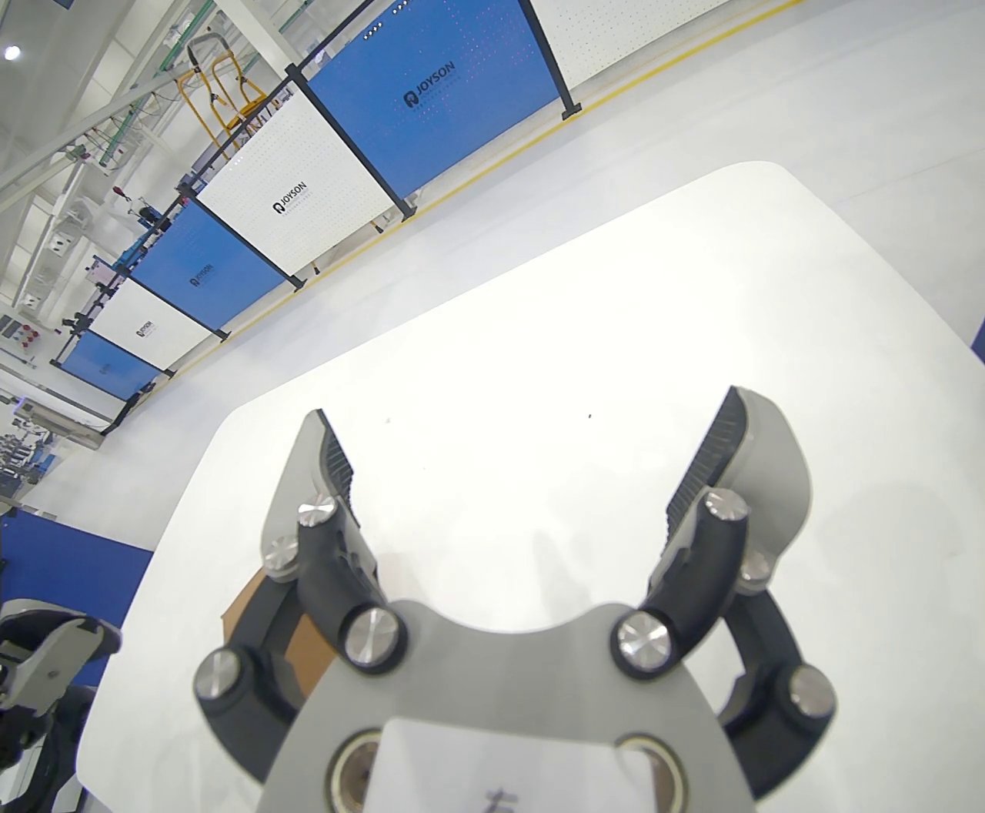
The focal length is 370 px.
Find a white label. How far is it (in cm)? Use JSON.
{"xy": [425, 769], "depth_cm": 4.6}
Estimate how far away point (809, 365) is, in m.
0.241
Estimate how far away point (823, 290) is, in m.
0.262
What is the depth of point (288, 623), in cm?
7.4
